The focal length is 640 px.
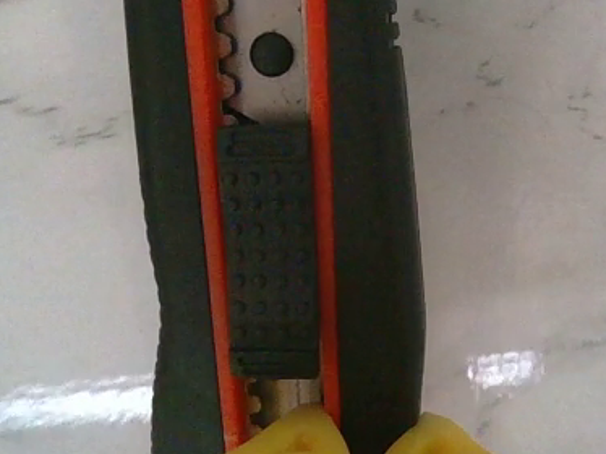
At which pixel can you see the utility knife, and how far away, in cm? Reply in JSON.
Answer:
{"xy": [271, 138], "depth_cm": 8.3}

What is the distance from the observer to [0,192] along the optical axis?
116 millimetres

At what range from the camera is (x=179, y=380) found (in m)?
0.095

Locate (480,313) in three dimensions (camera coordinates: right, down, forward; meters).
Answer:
(0.033, 0.016, 0.115)

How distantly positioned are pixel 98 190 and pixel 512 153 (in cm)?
7.2

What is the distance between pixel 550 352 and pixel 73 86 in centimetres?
9.7

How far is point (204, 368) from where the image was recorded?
0.306 feet

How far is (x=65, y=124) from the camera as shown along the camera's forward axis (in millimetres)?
111

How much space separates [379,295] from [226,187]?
0.082ft

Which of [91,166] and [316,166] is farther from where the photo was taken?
[91,166]

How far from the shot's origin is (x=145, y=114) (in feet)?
0.283

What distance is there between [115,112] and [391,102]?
51mm

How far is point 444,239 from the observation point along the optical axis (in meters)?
0.111

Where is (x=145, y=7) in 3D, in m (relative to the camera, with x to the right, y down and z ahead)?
(-0.020, -0.028, 0.082)

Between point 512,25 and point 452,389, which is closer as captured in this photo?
point 512,25

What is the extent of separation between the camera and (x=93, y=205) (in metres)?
0.115

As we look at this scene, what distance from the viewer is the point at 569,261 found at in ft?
0.360
